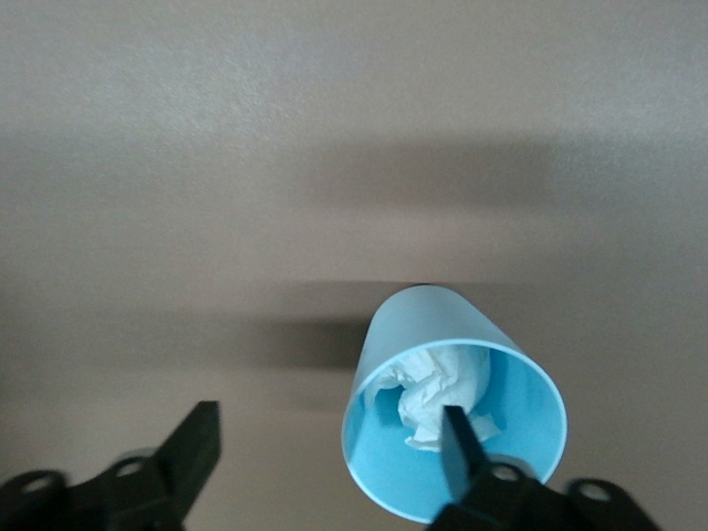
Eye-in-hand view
**For my depth test, please say which of pixel column 271, row 404 and pixel column 133, row 85 is the farther object.**
pixel column 271, row 404

**Estimate the camera's range to pixel column 326, row 141. (Unit: cm)**
19.7

**I want to know how far pixel column 358, row 116 is from the camera. (Unit: cm)**
19.3

